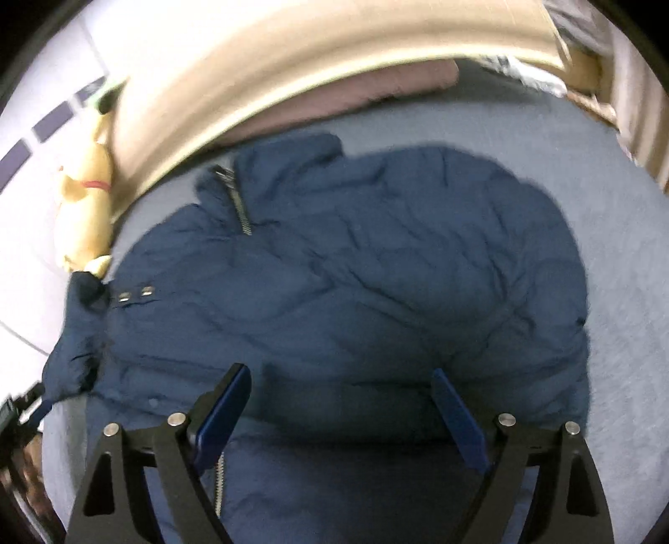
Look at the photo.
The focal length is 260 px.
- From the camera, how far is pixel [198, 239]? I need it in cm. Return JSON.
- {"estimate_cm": 23.7}
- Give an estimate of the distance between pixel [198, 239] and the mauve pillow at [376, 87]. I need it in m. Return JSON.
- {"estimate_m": 0.378}
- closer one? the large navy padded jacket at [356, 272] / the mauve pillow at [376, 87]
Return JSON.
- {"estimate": "large navy padded jacket"}
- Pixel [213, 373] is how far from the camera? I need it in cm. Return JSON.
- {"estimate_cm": 16.7}
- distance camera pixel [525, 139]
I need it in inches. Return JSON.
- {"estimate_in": 9.6}
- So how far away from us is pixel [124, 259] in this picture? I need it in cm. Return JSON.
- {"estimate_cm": 26.7}
